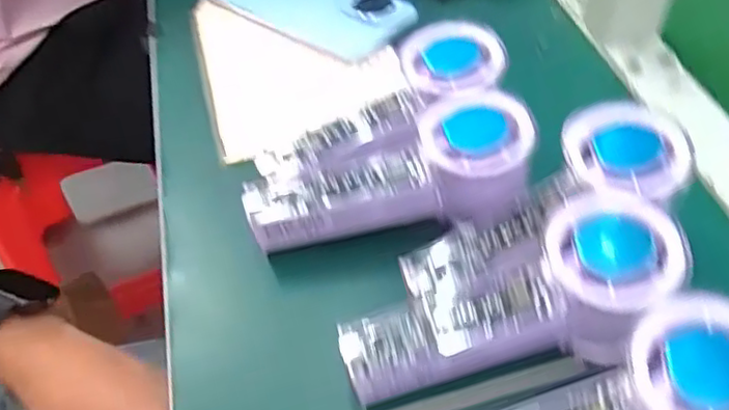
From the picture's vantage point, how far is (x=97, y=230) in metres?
1.36

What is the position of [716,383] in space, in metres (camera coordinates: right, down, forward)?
(0.125, 0.063, 0.237)

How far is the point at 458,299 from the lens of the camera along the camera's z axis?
0.962 feet

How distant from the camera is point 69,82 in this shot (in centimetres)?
77.5

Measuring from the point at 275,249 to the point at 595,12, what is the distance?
0.28 m

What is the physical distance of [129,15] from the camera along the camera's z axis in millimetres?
744

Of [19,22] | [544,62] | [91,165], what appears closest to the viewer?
[544,62]

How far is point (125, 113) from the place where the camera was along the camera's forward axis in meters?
0.81

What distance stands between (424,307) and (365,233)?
0.07 metres

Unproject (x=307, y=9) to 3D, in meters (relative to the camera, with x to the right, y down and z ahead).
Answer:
(-0.041, -0.144, 0.494)

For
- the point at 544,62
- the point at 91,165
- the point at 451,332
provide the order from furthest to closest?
the point at 91,165 > the point at 544,62 > the point at 451,332

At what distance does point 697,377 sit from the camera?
0.784ft

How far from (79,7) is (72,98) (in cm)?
11.2

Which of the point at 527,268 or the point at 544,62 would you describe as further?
the point at 544,62

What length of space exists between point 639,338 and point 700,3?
43.4cm

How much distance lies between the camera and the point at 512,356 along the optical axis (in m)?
0.30

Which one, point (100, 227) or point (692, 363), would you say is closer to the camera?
point (692, 363)

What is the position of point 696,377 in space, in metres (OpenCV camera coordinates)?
(0.119, 0.062, 0.239)

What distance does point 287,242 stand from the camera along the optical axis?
0.35 m

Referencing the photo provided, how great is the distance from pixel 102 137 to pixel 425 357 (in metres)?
0.65

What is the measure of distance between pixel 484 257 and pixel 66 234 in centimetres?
122.3

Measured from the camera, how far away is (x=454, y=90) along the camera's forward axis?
0.35m
